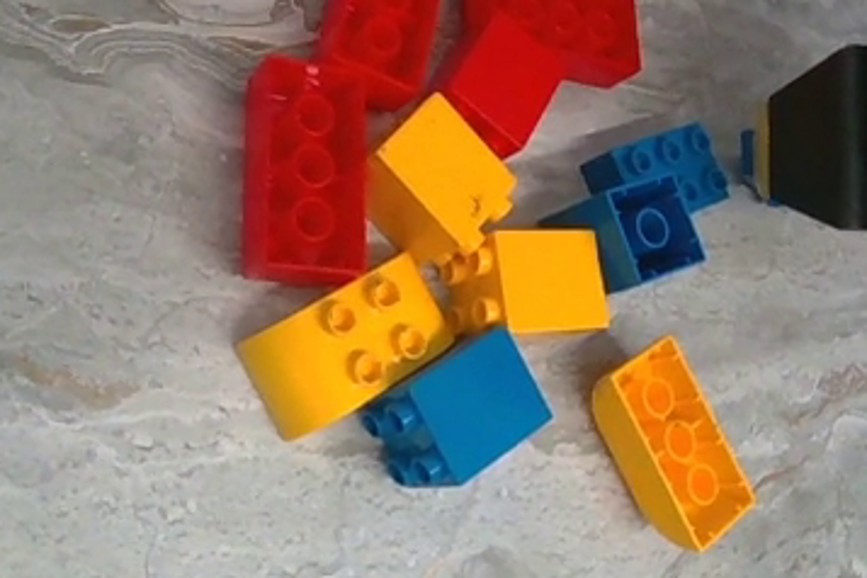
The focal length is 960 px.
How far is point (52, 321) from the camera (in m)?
0.26
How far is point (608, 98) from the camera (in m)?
0.37
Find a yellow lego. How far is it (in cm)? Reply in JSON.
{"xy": [656, 423], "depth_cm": 31.6}
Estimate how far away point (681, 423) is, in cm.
31.7
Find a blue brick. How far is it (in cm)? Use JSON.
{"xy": [457, 414], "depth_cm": 26.8}
